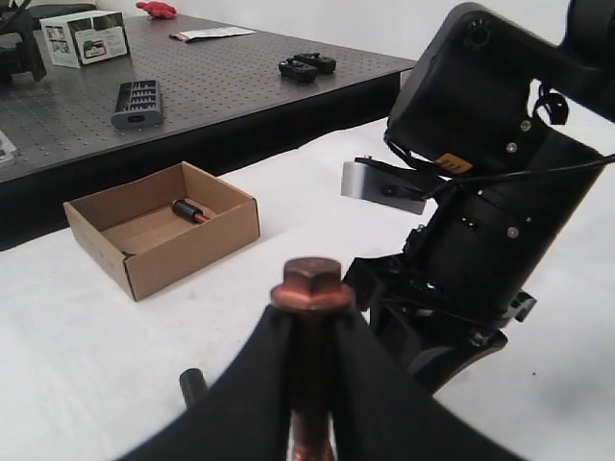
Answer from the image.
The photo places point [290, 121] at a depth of 77.7 cm.
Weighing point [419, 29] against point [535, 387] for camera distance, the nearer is point [535, 387].
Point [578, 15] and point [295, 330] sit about 21.5 cm from each other.
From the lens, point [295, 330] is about 10.3 cm away.
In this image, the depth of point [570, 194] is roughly 23.4 cm.
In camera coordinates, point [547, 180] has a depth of 23.3 cm.
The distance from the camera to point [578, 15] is 22.6 cm.
